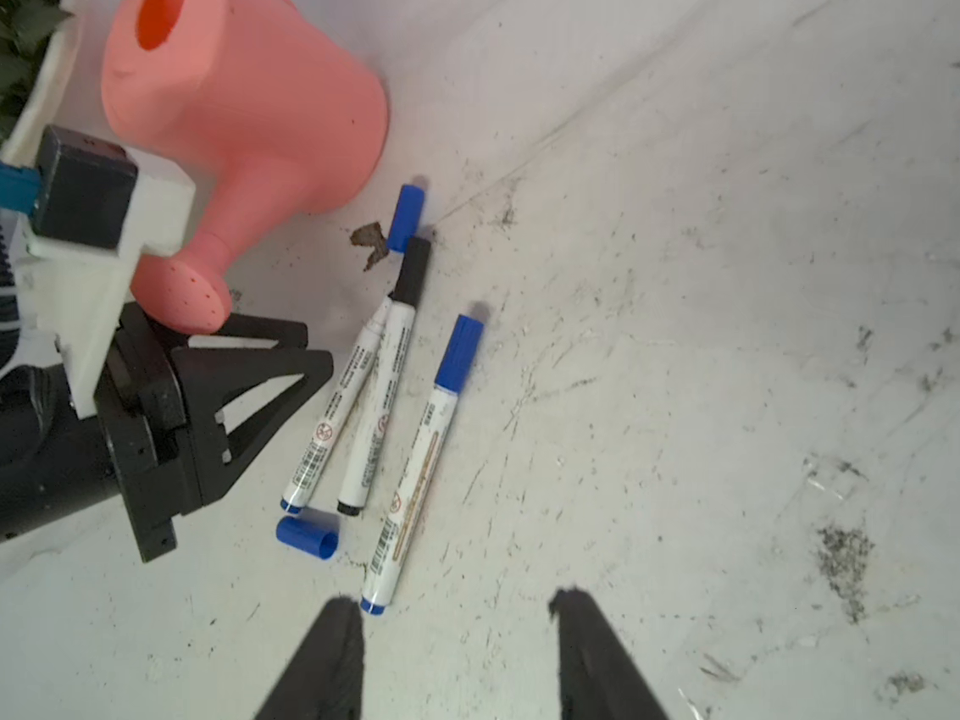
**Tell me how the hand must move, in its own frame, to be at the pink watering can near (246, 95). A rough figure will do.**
Left 9 cm, up 5 cm and forward 22 cm.

